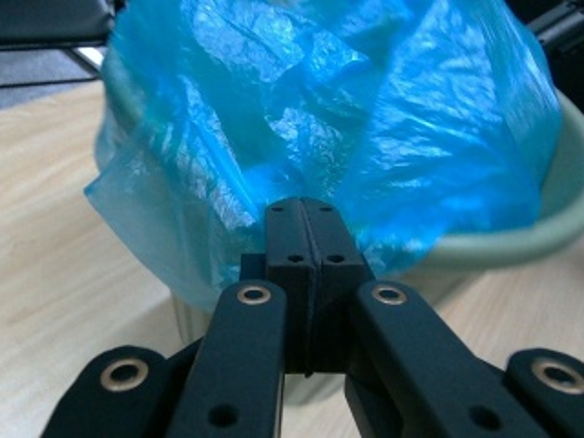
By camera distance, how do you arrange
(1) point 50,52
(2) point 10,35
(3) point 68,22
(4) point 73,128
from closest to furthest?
(4) point 73,128
(2) point 10,35
(3) point 68,22
(1) point 50,52

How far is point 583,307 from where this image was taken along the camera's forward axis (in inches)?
15.39

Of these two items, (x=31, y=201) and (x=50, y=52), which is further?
(x=50, y=52)

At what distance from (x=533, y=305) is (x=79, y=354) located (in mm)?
385

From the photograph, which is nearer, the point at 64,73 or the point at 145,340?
the point at 145,340

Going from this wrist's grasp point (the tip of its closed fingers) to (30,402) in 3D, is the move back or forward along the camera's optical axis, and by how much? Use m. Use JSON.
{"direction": "forward", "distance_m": 0.118}

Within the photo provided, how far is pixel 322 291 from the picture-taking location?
0.080 metres

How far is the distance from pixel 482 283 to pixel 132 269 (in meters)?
0.317

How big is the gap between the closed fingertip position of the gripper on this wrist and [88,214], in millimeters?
291

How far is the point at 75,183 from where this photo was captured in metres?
0.363

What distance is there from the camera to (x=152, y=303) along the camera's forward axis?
29.6 cm

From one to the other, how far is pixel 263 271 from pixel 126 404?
1.65 inches

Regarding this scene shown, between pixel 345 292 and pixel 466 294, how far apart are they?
32.9 centimetres

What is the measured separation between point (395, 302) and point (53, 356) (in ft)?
0.873

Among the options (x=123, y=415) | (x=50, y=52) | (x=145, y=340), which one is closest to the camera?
(x=123, y=415)

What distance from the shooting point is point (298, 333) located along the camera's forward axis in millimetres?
82

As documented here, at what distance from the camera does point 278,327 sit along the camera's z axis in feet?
0.208

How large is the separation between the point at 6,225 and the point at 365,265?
13.52 inches

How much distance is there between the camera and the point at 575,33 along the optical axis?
237 mm

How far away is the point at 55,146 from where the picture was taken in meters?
0.391

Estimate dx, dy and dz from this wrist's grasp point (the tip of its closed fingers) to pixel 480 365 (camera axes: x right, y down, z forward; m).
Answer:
(0.026, 0.013, -0.057)

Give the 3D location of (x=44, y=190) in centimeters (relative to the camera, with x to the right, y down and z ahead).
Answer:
(-22.9, -2.6, 34.9)

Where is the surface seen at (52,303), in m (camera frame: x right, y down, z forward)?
(-0.177, 0.063, 0.278)

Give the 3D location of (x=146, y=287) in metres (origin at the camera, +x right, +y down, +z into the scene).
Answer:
(-0.115, 0.054, 0.305)

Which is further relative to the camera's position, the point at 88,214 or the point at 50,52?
the point at 50,52

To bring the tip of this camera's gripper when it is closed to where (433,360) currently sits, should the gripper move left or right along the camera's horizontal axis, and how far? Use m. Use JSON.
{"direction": "right", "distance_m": 0.019}

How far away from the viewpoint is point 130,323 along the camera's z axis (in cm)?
28.1
